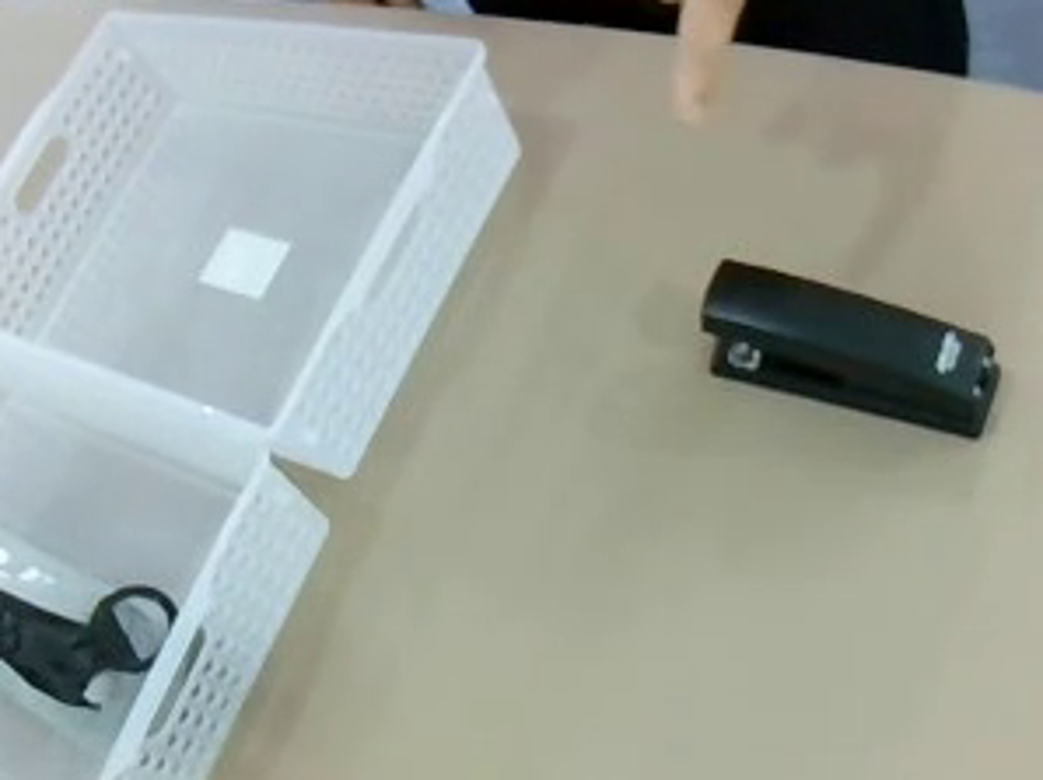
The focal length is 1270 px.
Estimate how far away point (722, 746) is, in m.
0.474
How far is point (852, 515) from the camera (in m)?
0.489
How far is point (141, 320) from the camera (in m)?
0.688
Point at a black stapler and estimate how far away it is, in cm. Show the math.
Pixel: (792, 337)
Edges: (704, 313), (996, 384)
Span in the image = sqrt((996 - 704)^2 + (384 - 313)^2) = 301 px
Real span ≈ 11.6 cm
Distance from the camera = focal length * real span / span in the image = 1270 * 11.6 / 301 = 48.9 cm
